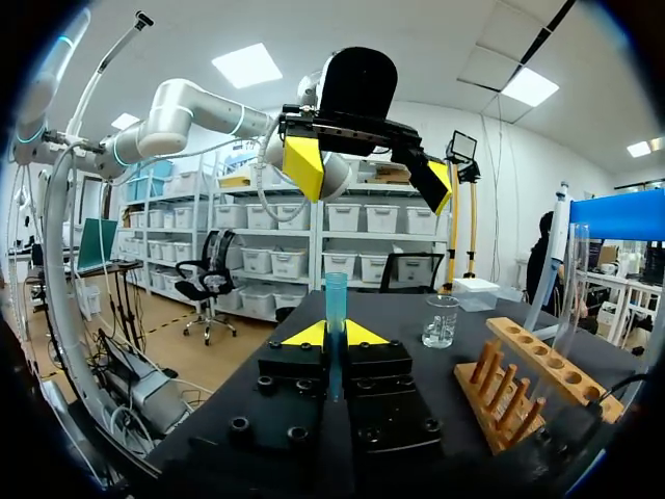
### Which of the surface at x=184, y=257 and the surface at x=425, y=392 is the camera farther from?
the surface at x=184, y=257

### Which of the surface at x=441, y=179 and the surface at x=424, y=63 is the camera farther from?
the surface at x=424, y=63

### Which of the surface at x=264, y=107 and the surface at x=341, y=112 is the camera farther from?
the surface at x=264, y=107

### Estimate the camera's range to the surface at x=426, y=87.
about 6.1 feet

